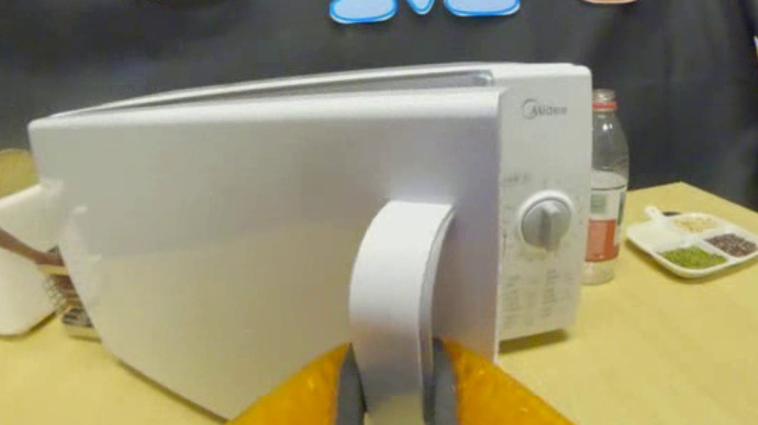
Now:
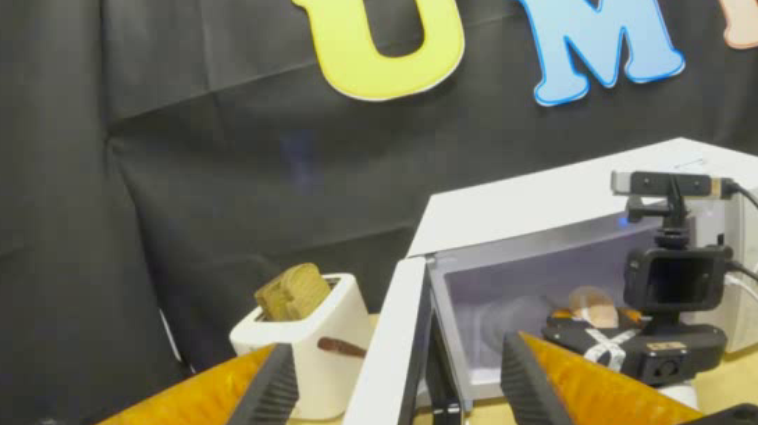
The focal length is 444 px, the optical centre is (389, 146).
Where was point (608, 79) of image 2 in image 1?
[421, 5]
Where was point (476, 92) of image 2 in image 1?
[269, 1]
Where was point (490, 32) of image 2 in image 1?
out of view
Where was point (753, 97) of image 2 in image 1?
[597, 58]
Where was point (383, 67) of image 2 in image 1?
out of view
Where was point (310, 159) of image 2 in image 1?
[75, 58]
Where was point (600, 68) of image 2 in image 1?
out of view
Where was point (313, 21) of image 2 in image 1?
out of view
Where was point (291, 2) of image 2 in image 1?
out of view
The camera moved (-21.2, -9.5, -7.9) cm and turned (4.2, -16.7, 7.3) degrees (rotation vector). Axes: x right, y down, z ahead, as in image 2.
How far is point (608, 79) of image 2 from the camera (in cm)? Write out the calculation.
Same point in image 1: (421, 5)
Lens distortion: too large to triangulate
Depth ~ 82.1 cm
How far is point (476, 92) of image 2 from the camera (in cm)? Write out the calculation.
Same point in image 1: (269, 1)
Lens distortion: too large to triangulate
Depth ~ 84.9 cm
